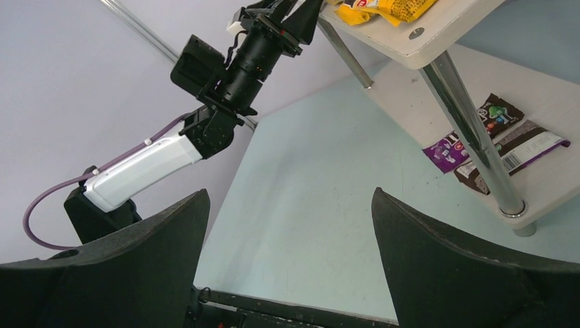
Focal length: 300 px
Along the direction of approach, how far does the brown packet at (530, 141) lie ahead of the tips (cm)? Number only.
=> 18.1
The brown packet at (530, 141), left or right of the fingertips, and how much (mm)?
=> right 314
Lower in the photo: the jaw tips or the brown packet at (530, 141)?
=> the jaw tips
